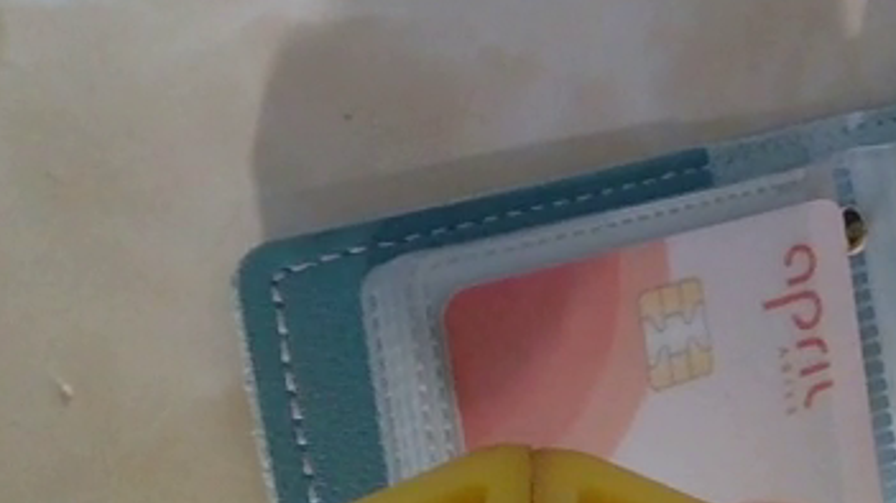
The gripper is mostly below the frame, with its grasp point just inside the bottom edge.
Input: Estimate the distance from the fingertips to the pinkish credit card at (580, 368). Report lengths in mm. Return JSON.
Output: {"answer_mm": 17}
